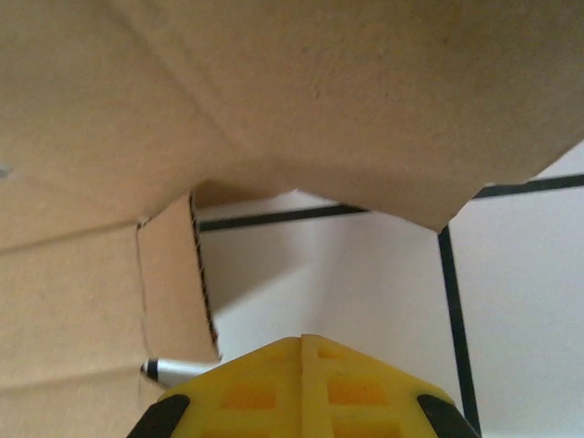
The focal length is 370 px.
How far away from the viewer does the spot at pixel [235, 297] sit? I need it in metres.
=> about 0.122 metres
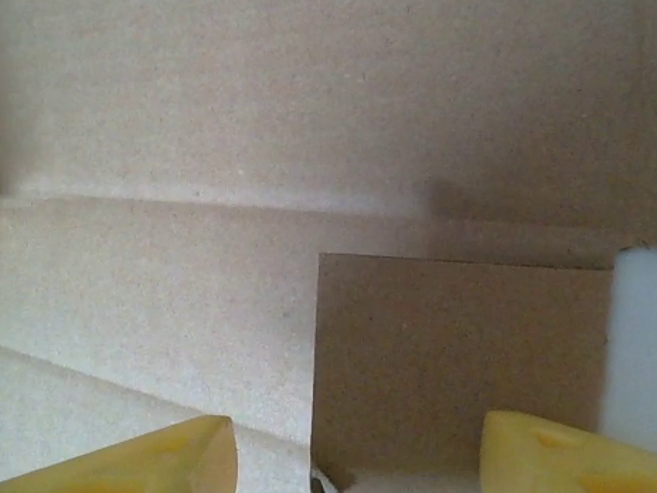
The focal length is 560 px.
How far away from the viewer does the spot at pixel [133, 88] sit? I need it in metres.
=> about 0.145 metres
